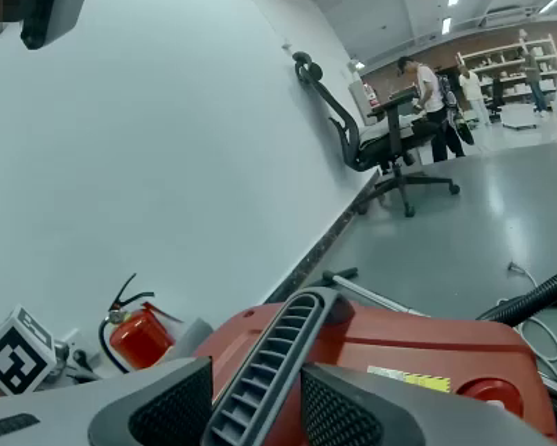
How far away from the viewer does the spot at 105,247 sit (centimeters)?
44.9 cm

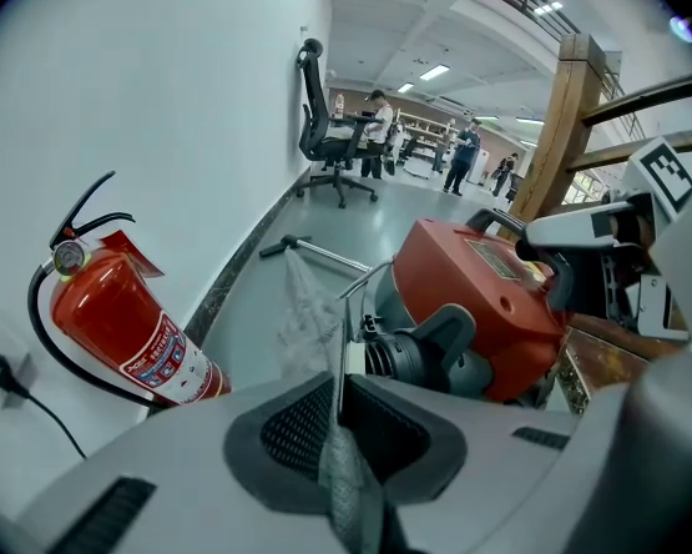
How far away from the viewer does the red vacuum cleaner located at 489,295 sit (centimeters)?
11.4 cm

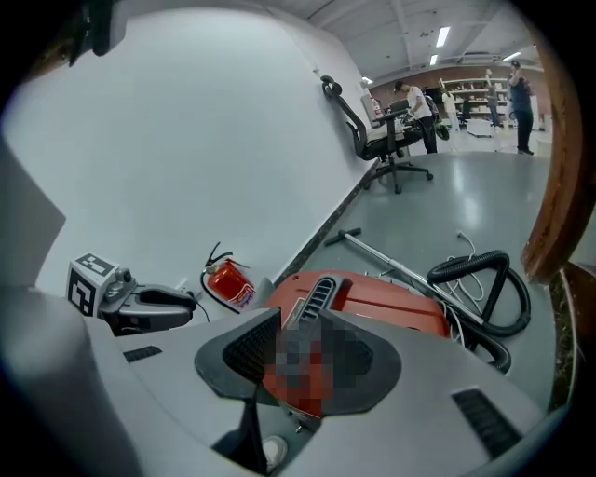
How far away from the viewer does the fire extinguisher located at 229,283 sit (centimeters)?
49.4 cm

